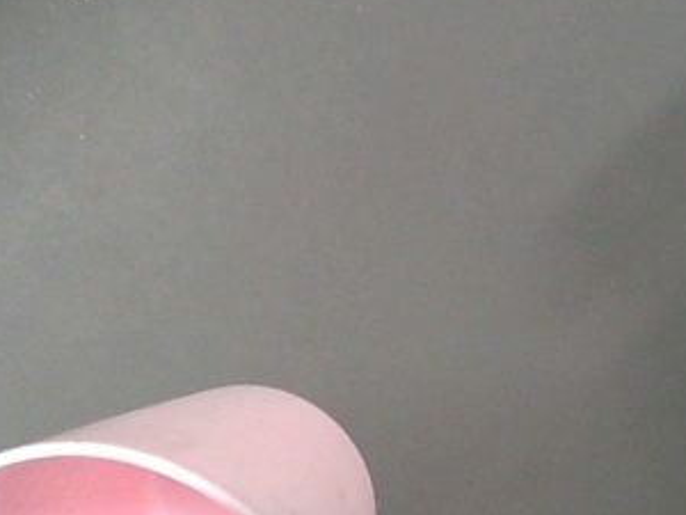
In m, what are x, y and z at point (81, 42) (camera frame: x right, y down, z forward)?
(-0.152, -0.125, 0.532)

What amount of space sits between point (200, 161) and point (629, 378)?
0.298 metres

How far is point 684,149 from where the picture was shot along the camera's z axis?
19.64 inches

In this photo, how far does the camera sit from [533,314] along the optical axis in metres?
0.541

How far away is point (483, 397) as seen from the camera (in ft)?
1.842

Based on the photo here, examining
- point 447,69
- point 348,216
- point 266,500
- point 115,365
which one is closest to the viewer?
point 266,500

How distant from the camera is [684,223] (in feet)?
1.676

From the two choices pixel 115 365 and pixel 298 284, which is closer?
pixel 298 284

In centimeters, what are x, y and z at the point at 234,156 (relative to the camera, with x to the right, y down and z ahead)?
(-6.4, -6.0, 53.9)

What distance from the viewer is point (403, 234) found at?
53.8cm

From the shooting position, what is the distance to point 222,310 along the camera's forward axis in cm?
57.0

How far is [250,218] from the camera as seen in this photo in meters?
0.549

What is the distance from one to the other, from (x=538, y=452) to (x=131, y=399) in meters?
0.273

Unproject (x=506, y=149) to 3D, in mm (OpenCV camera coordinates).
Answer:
(95, -62, 514)

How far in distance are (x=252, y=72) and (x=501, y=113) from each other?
0.478 feet

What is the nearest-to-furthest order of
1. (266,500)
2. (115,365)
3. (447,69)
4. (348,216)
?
(266,500), (447,69), (348,216), (115,365)

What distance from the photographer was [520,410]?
1.840 ft

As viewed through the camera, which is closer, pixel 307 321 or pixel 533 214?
pixel 533 214

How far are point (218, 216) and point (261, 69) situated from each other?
0.307ft

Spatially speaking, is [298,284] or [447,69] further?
[298,284]

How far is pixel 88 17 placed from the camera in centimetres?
52.6

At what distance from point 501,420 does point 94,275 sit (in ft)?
0.909

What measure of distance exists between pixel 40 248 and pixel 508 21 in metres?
0.322
